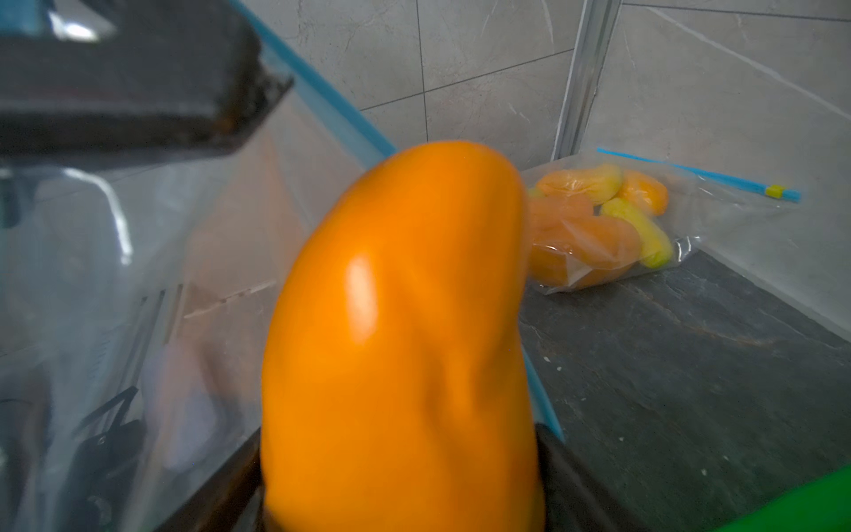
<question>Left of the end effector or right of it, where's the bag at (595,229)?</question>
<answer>Hmm, right.</answer>
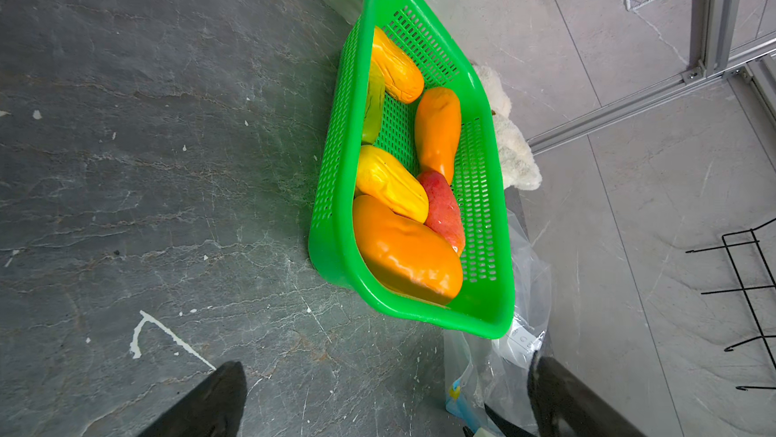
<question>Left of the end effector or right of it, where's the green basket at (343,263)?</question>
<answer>Hmm, left.</answer>
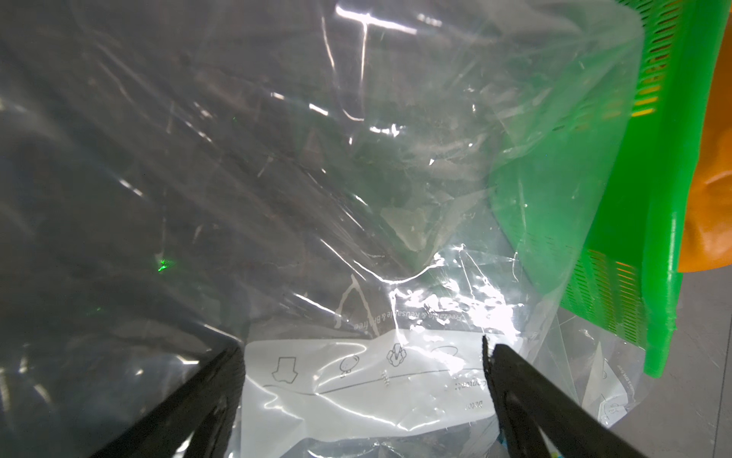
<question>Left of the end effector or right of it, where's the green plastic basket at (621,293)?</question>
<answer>Hmm, right.</answer>
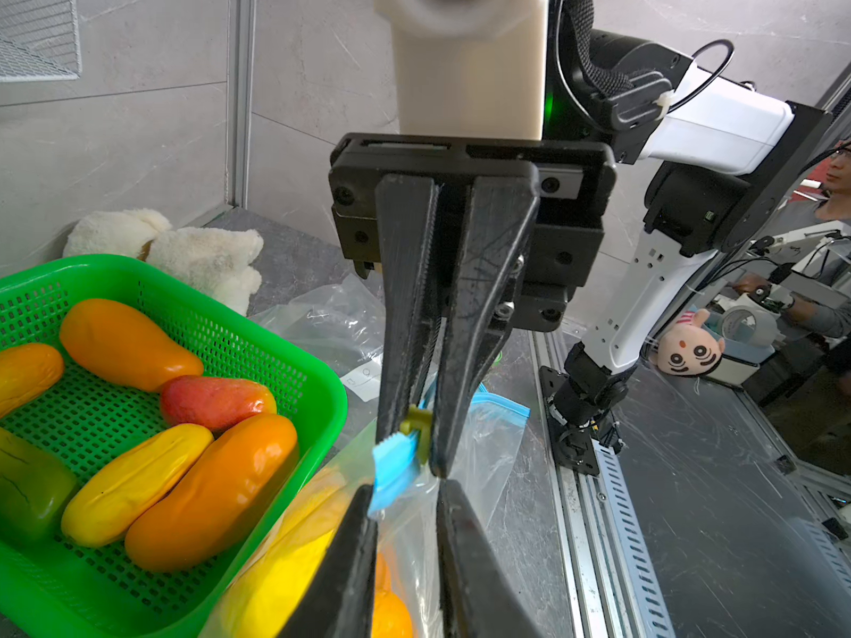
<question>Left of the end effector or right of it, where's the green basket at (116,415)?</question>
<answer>Hmm, left.</answer>
